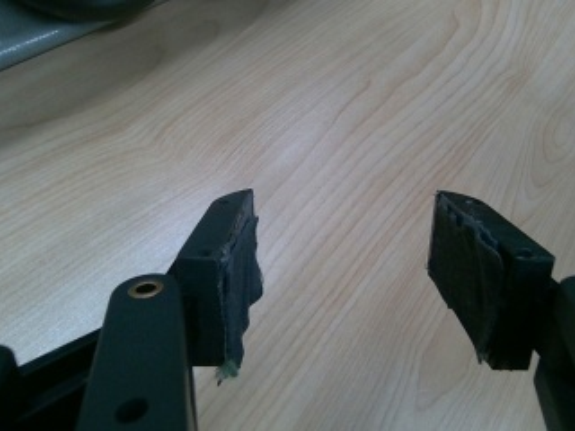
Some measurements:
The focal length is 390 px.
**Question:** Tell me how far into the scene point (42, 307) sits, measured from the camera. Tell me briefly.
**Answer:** Close to 6.0 inches.

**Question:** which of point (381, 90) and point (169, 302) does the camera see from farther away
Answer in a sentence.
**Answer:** Point (381, 90) is more distant.

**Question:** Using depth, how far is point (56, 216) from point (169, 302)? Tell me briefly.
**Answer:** Looks like 5.1 inches.

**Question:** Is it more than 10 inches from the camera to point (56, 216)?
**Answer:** No

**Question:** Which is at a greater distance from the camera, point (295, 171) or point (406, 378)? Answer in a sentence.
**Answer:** I'd go with point (295, 171).

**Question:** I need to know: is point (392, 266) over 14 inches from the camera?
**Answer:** No

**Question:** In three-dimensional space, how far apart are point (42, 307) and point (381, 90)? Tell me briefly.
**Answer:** Just about 8.7 inches.

